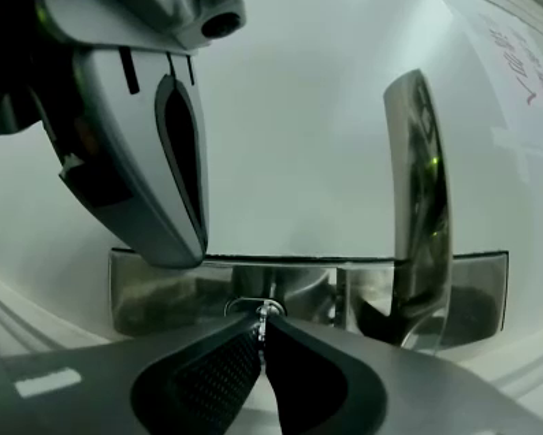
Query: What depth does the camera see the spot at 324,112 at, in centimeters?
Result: Its depth is about 14.6cm.
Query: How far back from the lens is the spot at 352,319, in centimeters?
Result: Close to 11.4cm.
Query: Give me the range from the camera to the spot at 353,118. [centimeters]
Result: Looks like 14.3cm.
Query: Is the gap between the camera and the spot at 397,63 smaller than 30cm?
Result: yep
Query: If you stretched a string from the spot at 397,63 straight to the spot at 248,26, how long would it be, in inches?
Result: That's roughly 5.9in.
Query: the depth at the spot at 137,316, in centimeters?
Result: I'd say 14.0cm.
